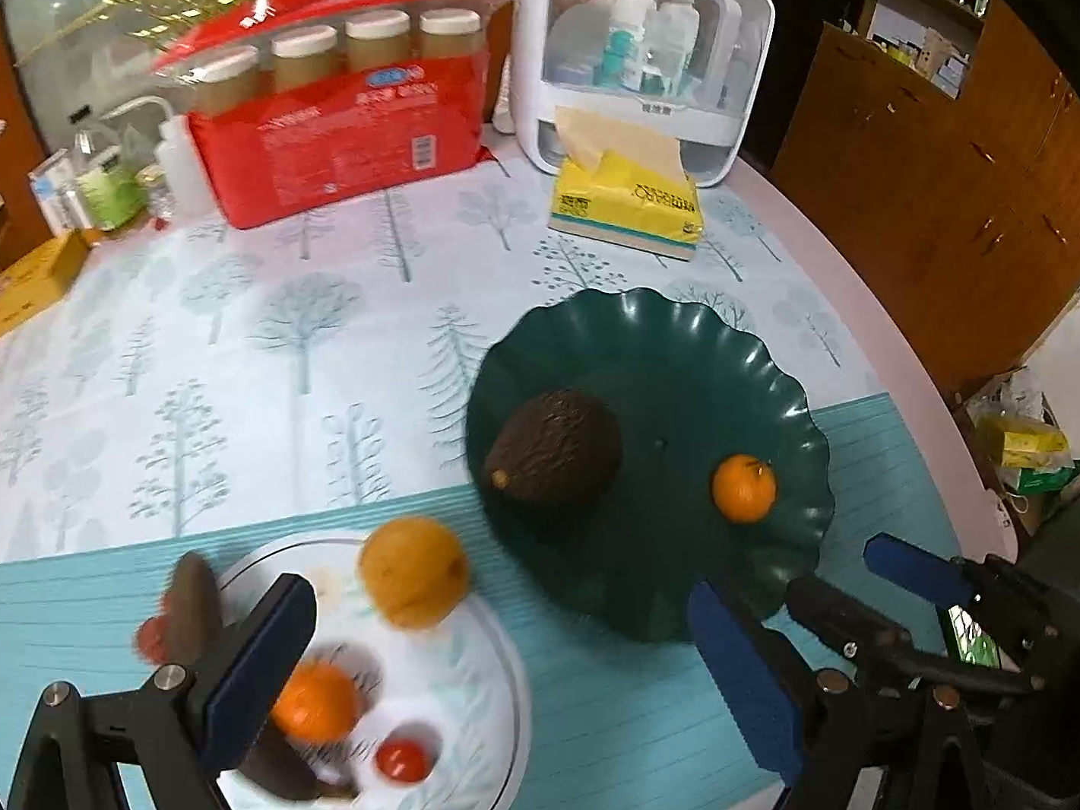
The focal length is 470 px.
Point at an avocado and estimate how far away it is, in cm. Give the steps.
Location: (556, 451)
Opposite edges: (532, 504), (587, 394)
Apparent size = √((587 − 532)² + (504 − 394)²) = 123 px
True size ≈ 6.1 cm
Distance from the camera = focal length × true size / apparent size = 470 × 6.1 / 123 = 23.3 cm
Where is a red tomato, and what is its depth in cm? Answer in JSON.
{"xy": [404, 760], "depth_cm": 17.7}
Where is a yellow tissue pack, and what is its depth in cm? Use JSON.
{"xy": [623, 186], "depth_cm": 33.9}
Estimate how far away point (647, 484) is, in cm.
26.4
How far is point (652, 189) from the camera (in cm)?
34.1
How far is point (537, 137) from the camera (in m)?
0.394
